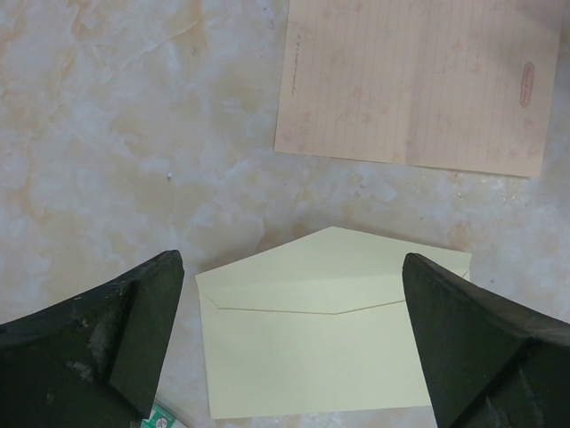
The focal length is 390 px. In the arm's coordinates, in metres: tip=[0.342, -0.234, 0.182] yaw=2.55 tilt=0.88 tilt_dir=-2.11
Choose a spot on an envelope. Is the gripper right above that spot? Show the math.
Envelope: pixel (310, 349)
Going straight down, the gripper lands at: (300, 242)
Offset right in the image ~ 0.007 m
Offset up in the image ~ -0.091 m
Image right, in the arm's axes = (cos(yaw), sin(yaw)) = (cos(2.55), sin(2.55)) = (-0.830, 0.558)
Image up, in the arm's axes = (-sin(yaw), cos(yaw)) = (-0.558, -0.830)
Move = offset right * image right + offset up * image up = 0.007 * (-0.830, 0.558) + (-0.091) * (-0.558, -0.830) = (0.045, 0.079) m
Goal = tip + move = (0.342, -0.234) + (0.045, 0.079) = (0.387, -0.155) m
Length of the move = sqrt(0.045**2 + 0.079**2) = 0.091 m
Lined up (within 0.02 m)? 0.091 >= 0.02, so no
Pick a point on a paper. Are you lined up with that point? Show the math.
Paper: pixel (418, 80)
Going straight down, the gripper lands at: (300, 242)
Offset right in the image ~ 0.092 m
Offset up in the image ~ 0.127 m
Image right, in the arm's axes = (cos(yaw), sin(yaw)) = (cos(2.55), sin(2.55)) = (-0.830, 0.558)
Image up, in the arm's axes = (-sin(yaw), cos(yaw)) = (-0.558, -0.830)
Move = offset right * image right + offset up * image up = 0.092 * (-0.830, 0.558) + 0.127 * (-0.558, -0.830) = (-0.147, -0.054) m
Goal = tip + move = (0.342, -0.234) + (-0.147, -0.054) = (0.195, -0.288) m
Length of the move = sqrt((-0.147)**2 + (-0.054)**2) = 0.157 m
Lined up (within 0.02 m)? 0.157 >= 0.02, so no
